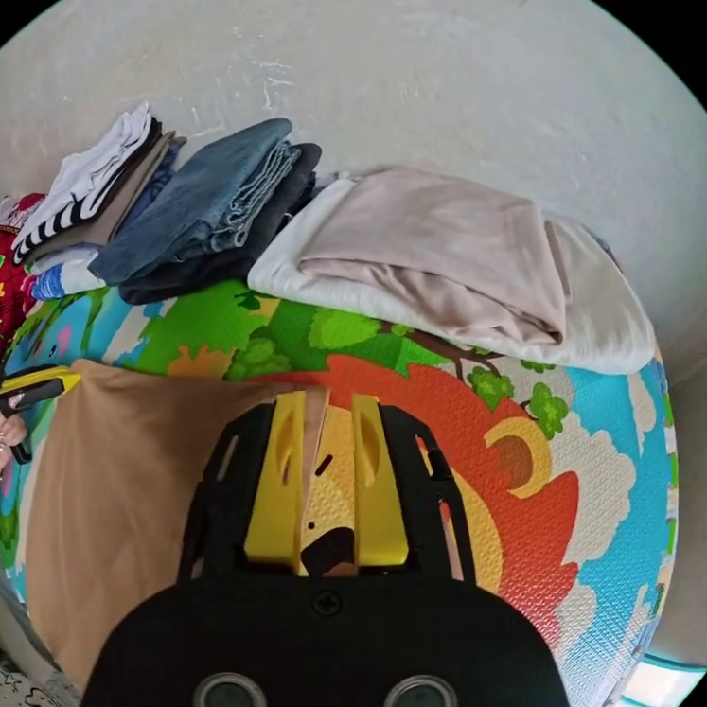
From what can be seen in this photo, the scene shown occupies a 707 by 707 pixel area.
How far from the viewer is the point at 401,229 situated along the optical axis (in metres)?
0.381

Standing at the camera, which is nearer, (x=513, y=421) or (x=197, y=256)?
(x=513, y=421)

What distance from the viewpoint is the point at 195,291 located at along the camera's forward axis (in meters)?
0.441

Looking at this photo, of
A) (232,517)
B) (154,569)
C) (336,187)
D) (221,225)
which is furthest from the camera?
(336,187)

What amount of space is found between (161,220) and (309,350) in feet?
1.313

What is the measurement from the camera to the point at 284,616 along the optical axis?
0.033m

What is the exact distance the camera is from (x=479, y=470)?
9.59 inches

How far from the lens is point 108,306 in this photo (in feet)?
1.515

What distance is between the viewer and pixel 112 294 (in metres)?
0.485

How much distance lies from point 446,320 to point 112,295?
2.378ft

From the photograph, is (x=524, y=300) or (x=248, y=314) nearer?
(x=524, y=300)

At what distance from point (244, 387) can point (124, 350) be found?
29.0 cm

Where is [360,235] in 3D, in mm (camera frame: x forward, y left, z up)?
(387, -12, 179)

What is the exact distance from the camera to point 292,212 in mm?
484

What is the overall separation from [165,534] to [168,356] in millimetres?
264

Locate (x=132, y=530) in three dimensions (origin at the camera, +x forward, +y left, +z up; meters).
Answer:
(0.200, 0.270, -0.205)

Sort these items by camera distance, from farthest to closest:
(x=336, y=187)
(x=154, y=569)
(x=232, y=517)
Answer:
1. (x=336, y=187)
2. (x=154, y=569)
3. (x=232, y=517)

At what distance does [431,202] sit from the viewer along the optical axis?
453 mm

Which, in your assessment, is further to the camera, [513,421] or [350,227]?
[350,227]

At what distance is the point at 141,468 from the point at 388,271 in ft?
1.328

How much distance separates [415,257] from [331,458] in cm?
25.5

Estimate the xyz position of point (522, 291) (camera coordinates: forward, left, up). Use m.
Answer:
(0.279, -0.198, 0.078)

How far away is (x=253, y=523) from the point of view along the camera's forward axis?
57 mm
